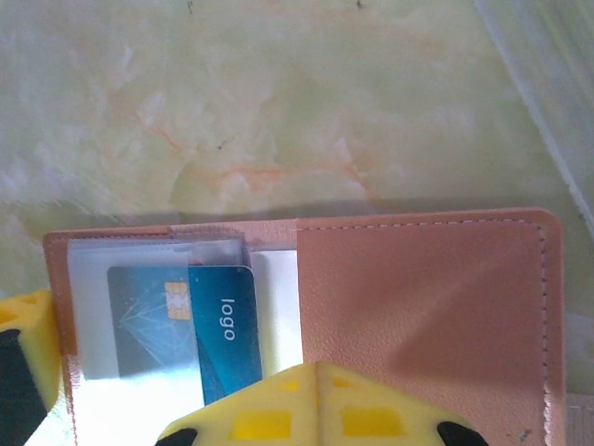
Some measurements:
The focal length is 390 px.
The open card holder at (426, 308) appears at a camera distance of 3.6 in.
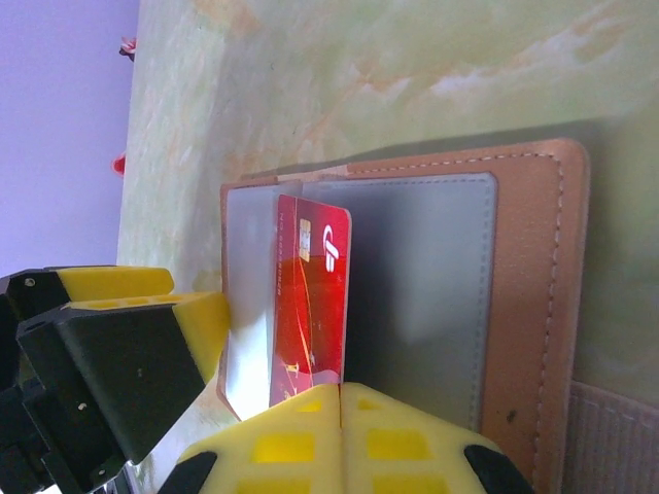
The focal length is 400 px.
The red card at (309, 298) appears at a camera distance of 4.4 in.
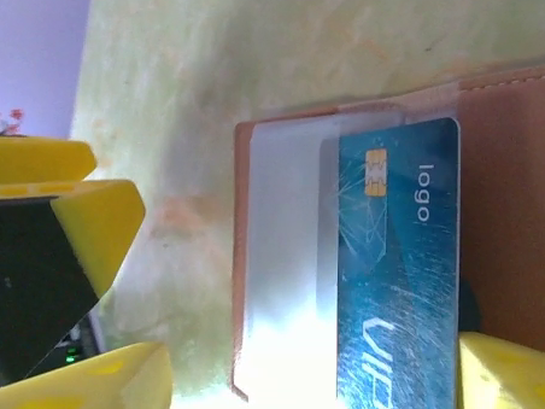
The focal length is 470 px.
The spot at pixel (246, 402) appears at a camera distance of 7.4 in.
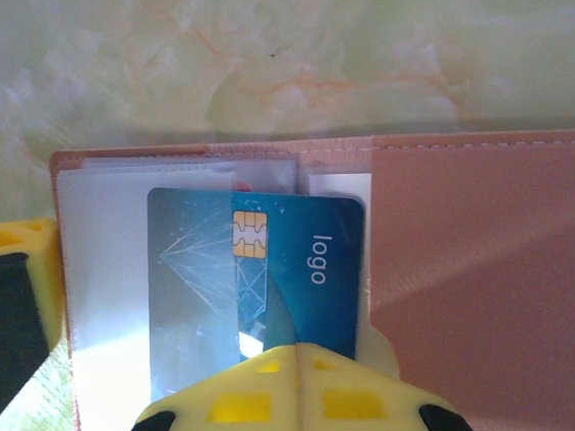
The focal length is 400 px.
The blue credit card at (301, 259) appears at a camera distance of 3.7 in.
